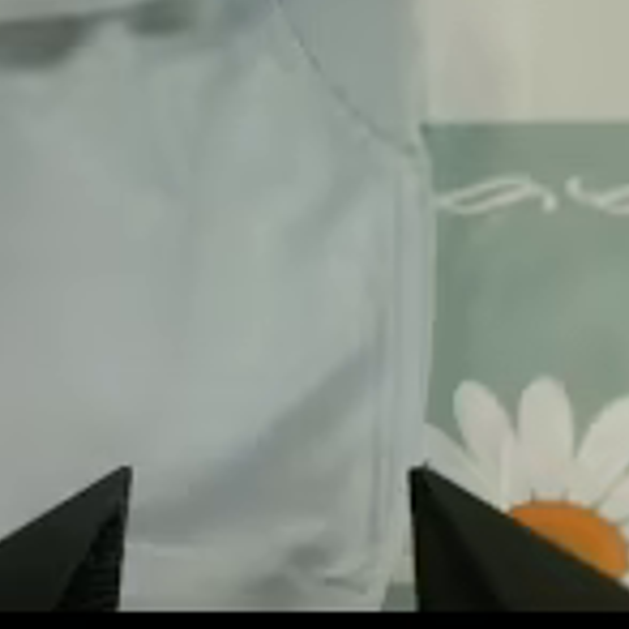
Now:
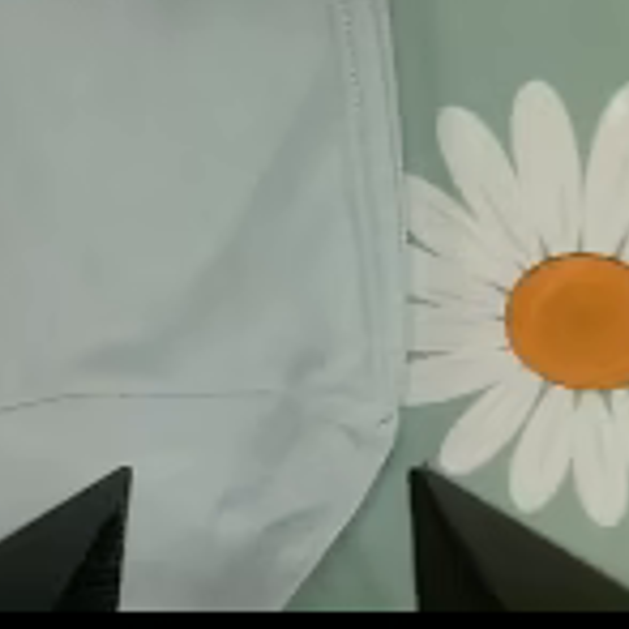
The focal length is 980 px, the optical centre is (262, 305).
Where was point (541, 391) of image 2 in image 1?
hidden
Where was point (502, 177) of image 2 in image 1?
[506, 440]
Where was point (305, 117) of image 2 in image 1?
[338, 370]
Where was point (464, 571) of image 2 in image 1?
on the gripper
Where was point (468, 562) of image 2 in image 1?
on the gripper
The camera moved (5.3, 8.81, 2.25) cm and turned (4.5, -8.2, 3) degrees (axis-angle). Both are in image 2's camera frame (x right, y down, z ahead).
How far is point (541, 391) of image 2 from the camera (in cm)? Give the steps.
Match in image 1: hidden, so can't triangulate
Depth ≈ 27.0 cm
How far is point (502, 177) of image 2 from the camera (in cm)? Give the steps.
Match in image 1: (506, 440)
Lens distortion: small
Corrected for the turn = (506, 440) rotated by (-4.5, 8.2, -3) degrees = (676, 510)
Parallax in y = 510 - 177 = 333 px
Pixels from centre = 510 - 305 = 205 px
Depth = (focal length · move down - pixels from centre · move ahead) / parallax = (980 · 8.81 - 205 · 2.25) / 333 = (8633.8 - 461.25) / 333 = 8172.55 / 333 = 24.5 cm
